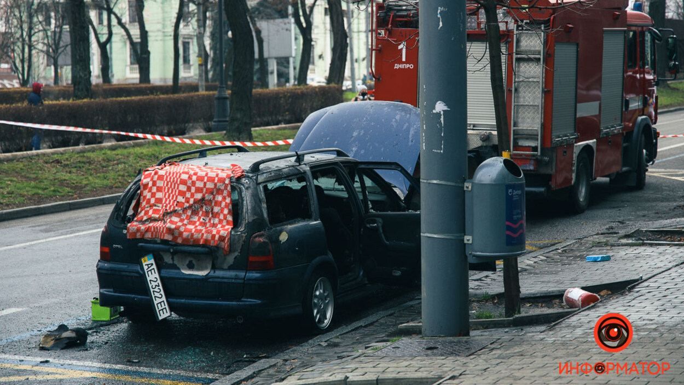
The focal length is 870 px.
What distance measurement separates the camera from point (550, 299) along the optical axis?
26.3 ft

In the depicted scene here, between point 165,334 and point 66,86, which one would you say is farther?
point 66,86

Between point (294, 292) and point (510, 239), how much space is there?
77.5 inches

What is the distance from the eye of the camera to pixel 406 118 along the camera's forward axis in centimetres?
1302

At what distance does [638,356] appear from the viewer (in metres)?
5.48

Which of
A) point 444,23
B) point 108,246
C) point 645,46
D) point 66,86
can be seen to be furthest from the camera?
point 66,86

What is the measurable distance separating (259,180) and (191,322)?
170 cm

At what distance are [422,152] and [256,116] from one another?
931 inches

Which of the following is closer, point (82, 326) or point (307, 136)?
point (82, 326)

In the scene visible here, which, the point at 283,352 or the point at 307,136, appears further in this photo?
the point at 307,136

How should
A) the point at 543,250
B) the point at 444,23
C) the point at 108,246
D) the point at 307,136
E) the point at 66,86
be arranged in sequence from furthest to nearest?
the point at 66,86 > the point at 307,136 > the point at 543,250 > the point at 108,246 > the point at 444,23

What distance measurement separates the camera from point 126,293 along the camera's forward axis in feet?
24.2

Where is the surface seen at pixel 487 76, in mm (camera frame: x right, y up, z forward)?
(2210, 1750, 13188)

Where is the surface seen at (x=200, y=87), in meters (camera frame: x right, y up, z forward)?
(-8.41, 6.21, 51.72)

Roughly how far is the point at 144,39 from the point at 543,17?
4614 centimetres

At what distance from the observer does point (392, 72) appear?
14.1 metres

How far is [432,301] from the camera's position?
6418mm

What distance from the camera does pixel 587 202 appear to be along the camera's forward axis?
1461cm

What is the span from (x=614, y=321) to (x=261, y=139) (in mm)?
19491

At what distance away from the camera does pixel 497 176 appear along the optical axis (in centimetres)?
609

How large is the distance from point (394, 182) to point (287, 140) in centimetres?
1311

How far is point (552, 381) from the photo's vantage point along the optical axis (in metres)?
5.06

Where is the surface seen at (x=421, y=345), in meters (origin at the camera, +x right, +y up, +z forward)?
(0.57, -1.09, 6.24)
